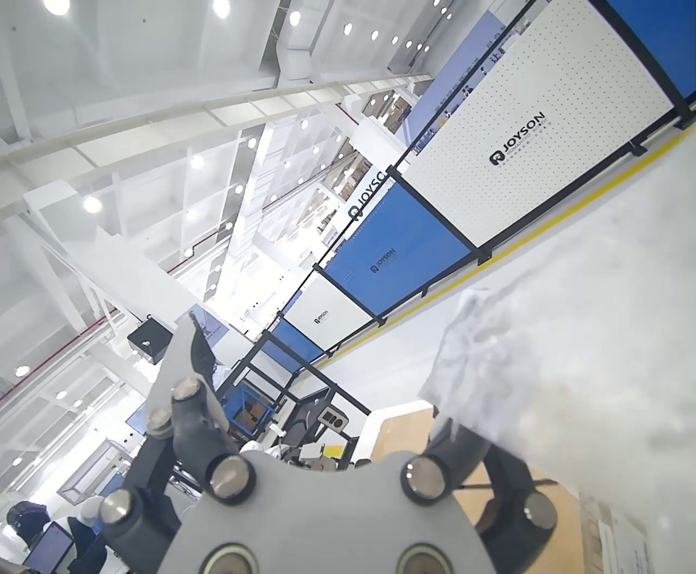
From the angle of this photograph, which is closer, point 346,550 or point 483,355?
point 346,550

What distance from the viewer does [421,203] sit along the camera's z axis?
204.4cm

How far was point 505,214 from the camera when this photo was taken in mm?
1874

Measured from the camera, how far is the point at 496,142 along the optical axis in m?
1.645

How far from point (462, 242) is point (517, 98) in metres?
1.012

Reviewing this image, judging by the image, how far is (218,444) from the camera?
2.58 inches

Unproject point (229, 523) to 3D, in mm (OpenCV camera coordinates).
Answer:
(-22, 46, 51)

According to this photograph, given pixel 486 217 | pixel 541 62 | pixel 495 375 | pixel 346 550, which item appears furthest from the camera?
pixel 486 217

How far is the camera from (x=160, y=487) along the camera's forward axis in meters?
0.069

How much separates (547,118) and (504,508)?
2172mm

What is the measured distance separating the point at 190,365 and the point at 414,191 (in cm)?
216.9

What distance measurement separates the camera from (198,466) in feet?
0.202

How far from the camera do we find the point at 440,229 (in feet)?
6.930

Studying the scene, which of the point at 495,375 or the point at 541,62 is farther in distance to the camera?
the point at 541,62

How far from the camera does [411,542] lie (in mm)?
49

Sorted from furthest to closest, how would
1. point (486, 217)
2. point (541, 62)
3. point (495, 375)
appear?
point (486, 217)
point (541, 62)
point (495, 375)

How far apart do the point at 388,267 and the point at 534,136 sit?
1.444 meters

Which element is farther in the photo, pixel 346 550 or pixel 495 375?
pixel 495 375

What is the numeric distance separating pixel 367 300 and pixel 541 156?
75.20 inches

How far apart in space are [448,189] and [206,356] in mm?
2140

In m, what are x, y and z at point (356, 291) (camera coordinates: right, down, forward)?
(0.171, 0.050, 2.851)

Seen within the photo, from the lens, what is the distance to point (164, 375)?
90mm

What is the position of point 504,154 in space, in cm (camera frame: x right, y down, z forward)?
(108.8, -88.2, 166.7)
